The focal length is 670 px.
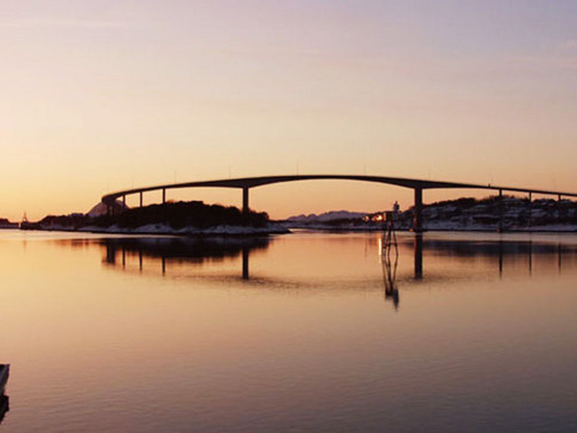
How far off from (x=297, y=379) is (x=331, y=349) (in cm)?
324

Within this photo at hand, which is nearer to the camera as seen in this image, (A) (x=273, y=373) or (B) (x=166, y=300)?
(A) (x=273, y=373)

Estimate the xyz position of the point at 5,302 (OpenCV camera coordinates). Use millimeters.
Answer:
(-11562, 3489, 27486)

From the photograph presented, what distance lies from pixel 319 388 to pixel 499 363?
4789 mm

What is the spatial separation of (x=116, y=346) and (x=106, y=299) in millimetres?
10363

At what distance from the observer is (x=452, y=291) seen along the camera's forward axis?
99.6ft

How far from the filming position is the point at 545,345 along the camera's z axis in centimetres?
1799

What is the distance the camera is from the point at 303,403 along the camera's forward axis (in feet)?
40.7

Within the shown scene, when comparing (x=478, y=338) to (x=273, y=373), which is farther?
(x=478, y=338)

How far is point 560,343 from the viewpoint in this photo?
18267 millimetres

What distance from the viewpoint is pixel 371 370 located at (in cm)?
1497

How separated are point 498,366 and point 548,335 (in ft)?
16.0

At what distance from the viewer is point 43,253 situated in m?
64.5

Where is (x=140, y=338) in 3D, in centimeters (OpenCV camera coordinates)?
(-419, 346, 1906)

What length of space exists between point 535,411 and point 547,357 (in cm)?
489

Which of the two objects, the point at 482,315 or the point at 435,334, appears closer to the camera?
the point at 435,334

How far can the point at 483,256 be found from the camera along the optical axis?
57814 mm

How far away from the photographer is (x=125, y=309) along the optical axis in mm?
24923

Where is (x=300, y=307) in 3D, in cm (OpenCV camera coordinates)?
(46, 342, 2522)

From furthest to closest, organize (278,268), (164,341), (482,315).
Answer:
(278,268), (482,315), (164,341)

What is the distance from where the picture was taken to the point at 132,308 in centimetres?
2510

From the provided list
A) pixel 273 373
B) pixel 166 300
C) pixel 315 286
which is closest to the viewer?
pixel 273 373

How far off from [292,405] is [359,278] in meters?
25.6
